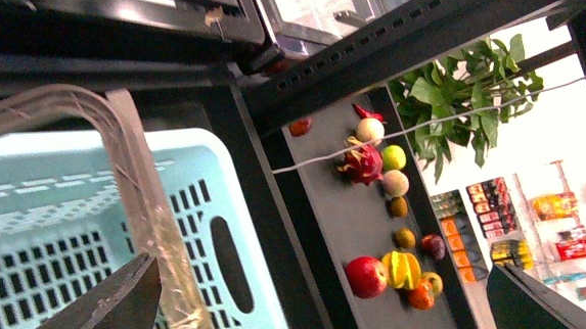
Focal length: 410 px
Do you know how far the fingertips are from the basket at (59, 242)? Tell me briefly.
About 444 millimetres.
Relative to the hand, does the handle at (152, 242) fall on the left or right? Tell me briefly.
Left.
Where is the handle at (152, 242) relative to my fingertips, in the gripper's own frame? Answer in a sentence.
Using the gripper's own axes, the move from the fingertips to the handle at (152, 242) is 71 millimetres to the left, 47 millimetres down and 74 millimetres forward.
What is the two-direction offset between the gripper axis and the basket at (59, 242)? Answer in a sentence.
It's 264 millimetres to the left and 208 millimetres down in the gripper's frame.
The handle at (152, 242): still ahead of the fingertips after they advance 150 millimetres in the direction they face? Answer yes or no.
no
